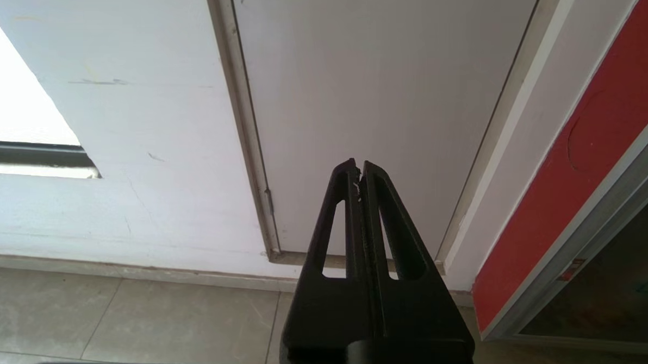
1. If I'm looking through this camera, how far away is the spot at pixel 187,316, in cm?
About 118.9 cm.
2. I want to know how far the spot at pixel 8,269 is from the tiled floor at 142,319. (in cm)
Estimated: 60.0 cm.
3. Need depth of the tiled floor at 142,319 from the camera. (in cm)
That's 118.6 cm.
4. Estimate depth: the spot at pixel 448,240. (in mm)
Approximately 1009 mm.
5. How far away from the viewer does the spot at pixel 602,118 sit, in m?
Somewhere near 0.564 m.
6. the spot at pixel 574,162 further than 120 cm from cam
No.
